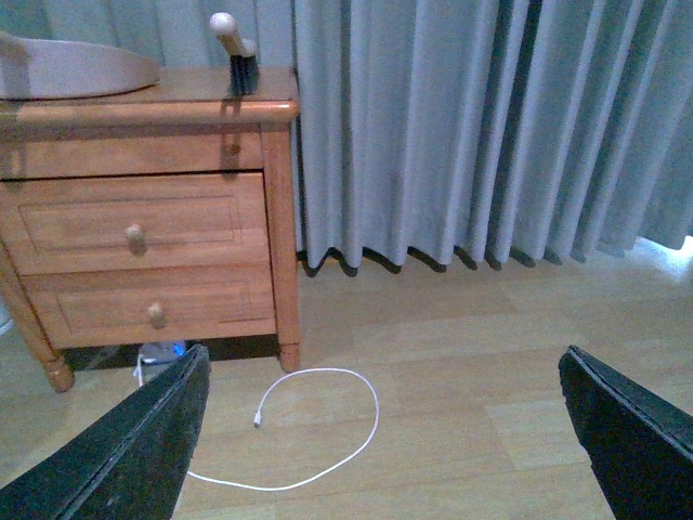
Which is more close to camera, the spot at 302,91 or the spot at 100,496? the spot at 100,496
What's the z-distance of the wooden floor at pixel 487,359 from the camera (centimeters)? 90.1 cm
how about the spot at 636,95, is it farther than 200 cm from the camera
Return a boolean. false
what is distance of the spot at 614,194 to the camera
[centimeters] 102.3 cm
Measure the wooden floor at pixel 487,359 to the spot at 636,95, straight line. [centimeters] 63.0 cm
